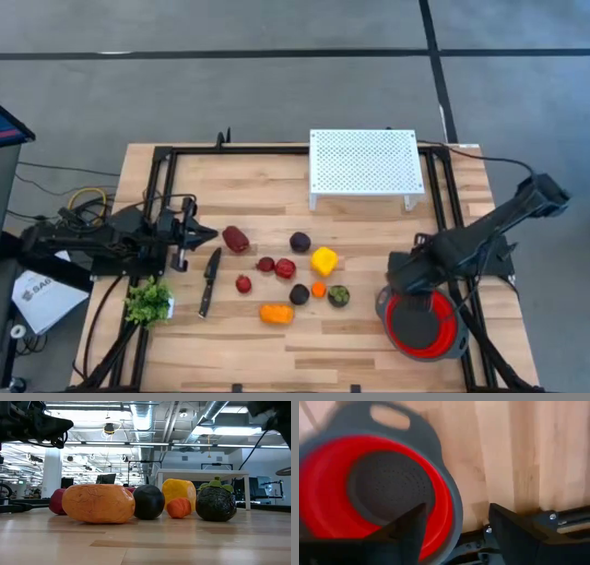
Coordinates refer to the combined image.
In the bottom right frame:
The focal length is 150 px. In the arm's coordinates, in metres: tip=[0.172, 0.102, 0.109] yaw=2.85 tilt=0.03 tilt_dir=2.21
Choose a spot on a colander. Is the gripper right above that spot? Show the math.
Colander: pixel (376, 487)
Where the gripper would land: (454, 485)
Gap right in the picture: about -0.103 m
Gap up in the picture: about -0.025 m
Picture right, in the arm's axes = (cos(yaw), sin(yaw)) = (cos(2.85), sin(2.85)) = (-0.958, 0.287)
Picture up, in the arm's axes = (-sin(yaw), cos(yaw)) = (-0.287, -0.958)
Move = gap right * picture right + gap up * picture up = -0.103 * (-0.958, 0.287) + (-0.025) * (-0.287, -0.958) = (0.106, -0.006) m
Target = tip + move = (0.172, 0.102) + (0.106, -0.006) = (0.278, 0.096) m
Distance to move = sqrt(0.106^2 + (-0.006)^2) = 0.106 m
Lined up (within 0.02 m)? 0.106 >= 0.02, so no
